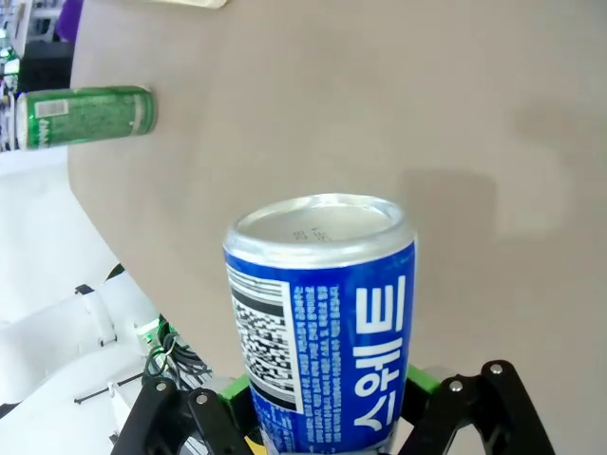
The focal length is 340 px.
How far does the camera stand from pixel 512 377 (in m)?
0.086

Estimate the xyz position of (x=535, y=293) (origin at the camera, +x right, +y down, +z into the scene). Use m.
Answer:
(0.123, 0.034, 0.149)

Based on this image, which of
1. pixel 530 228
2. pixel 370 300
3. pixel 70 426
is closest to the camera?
pixel 370 300

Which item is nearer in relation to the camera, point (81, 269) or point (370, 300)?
point (370, 300)

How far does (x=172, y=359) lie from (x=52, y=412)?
137.6 centimetres

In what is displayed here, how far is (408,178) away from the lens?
181 mm

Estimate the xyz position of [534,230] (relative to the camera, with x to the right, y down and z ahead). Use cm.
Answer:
(11.6, 0.1, 14.5)

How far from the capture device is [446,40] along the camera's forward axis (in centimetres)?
14.8

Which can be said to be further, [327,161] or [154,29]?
[154,29]

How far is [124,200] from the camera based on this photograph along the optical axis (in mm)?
395

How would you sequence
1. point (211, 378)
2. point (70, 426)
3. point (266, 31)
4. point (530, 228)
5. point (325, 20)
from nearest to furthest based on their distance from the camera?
point (530, 228), point (325, 20), point (266, 31), point (211, 378), point (70, 426)

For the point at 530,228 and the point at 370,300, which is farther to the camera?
the point at 530,228

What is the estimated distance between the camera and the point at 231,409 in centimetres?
9.7

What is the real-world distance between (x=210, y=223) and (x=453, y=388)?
246 mm

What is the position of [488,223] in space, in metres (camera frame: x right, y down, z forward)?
(0.096, -0.002, 0.159)

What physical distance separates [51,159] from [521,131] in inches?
64.91

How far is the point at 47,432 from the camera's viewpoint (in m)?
1.121

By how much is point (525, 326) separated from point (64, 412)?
1.918 meters

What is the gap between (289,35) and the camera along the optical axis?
203 millimetres

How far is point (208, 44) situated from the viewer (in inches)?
9.78

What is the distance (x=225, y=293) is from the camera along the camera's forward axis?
0.998 feet

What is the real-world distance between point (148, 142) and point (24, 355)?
0.382m

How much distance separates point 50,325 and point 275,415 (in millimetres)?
551
